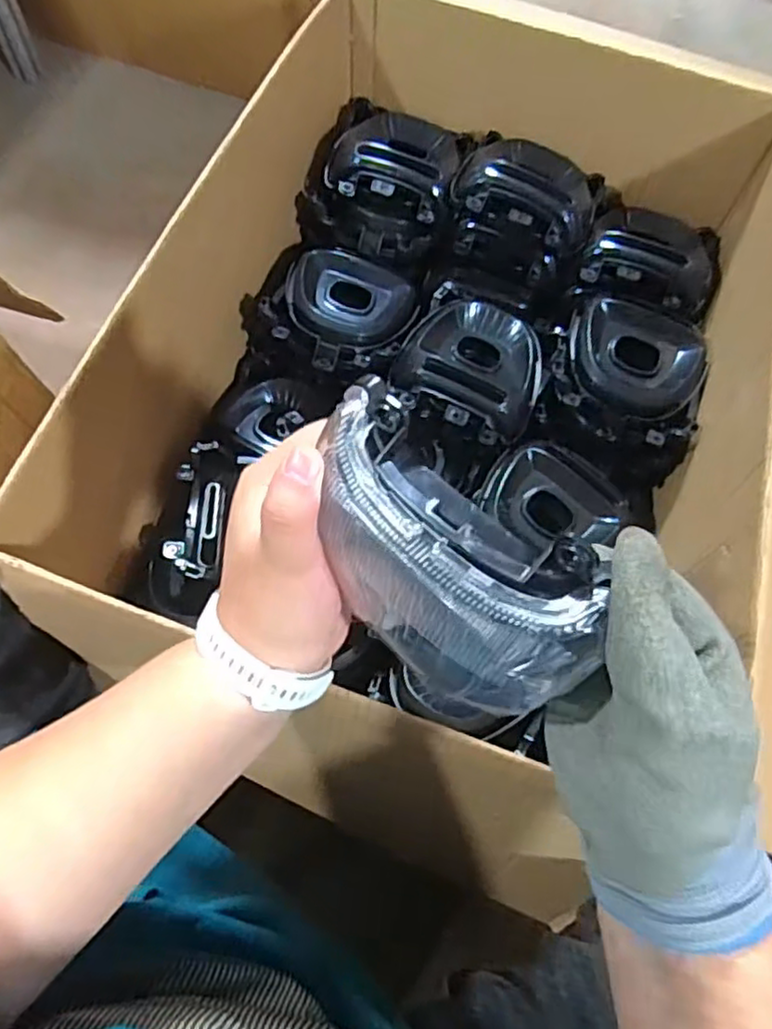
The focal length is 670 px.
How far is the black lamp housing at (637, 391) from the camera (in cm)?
62.7
